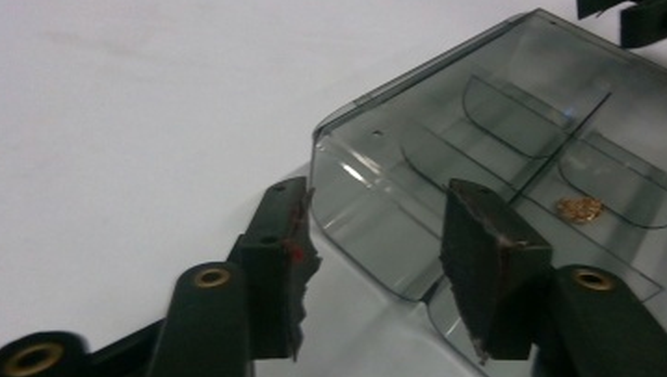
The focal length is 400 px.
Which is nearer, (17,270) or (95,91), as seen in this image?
(17,270)

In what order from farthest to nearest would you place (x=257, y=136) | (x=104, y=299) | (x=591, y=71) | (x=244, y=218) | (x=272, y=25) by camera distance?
1. (x=272, y=25)
2. (x=591, y=71)
3. (x=257, y=136)
4. (x=244, y=218)
5. (x=104, y=299)

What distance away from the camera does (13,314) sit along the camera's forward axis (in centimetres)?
13.4

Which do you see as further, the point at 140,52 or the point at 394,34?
the point at 394,34

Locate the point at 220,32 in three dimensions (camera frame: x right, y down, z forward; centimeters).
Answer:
(-7.3, -10.1, 26.5)

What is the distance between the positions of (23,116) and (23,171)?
0.126 feet

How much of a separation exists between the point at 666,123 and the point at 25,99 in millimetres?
334

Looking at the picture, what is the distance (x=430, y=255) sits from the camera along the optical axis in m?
0.169

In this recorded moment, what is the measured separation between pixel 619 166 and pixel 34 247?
0.932 ft

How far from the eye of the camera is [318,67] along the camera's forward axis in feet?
0.830

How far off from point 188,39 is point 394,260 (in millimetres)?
191

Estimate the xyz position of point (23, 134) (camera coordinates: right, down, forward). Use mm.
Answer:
(-142, -25, 186)

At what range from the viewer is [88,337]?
132 mm

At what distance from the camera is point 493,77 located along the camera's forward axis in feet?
0.815

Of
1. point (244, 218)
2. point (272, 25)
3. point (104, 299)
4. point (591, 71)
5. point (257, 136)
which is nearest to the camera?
point (104, 299)

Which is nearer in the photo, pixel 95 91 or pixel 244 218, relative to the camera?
pixel 244 218

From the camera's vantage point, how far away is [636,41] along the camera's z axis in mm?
222

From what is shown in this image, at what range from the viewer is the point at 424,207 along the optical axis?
186mm

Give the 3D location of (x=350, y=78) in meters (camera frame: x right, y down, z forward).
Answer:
(0.010, -0.067, 0.249)

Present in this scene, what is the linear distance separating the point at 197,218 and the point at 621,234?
0.641ft

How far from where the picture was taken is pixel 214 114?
0.212 m

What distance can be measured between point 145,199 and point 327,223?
0.077 m

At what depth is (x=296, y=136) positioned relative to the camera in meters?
0.209
